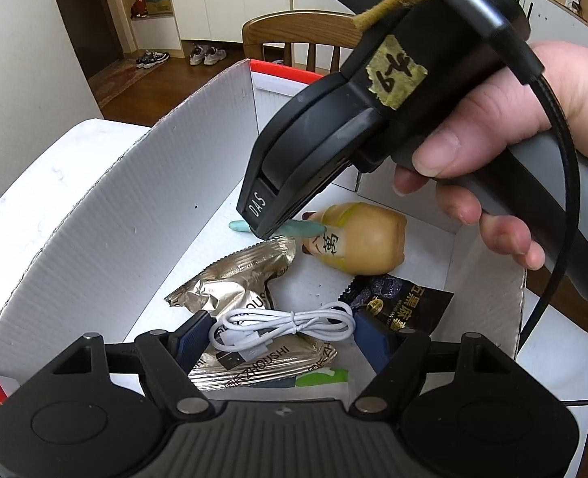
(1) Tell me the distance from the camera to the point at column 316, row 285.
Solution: 21.4 cm.
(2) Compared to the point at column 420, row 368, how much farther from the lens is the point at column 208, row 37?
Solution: 167.7 cm.
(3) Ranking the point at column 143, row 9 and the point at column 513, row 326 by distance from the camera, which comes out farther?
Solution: The point at column 143, row 9.
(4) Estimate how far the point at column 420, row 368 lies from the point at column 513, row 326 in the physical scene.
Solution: 5.7 cm.
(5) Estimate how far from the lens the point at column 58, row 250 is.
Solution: 11.9 cm.
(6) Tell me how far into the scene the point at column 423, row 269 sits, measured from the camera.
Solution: 22.0 cm.
